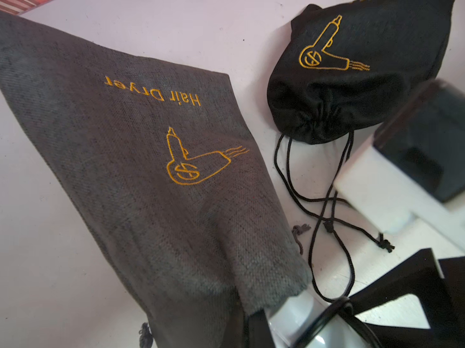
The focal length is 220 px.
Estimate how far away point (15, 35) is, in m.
0.13
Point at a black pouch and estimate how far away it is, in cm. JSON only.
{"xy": [353, 76], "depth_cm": 20.9}
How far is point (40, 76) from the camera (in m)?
0.13
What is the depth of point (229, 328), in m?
0.07
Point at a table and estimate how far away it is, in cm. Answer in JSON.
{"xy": [3, 215], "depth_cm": 22.8}
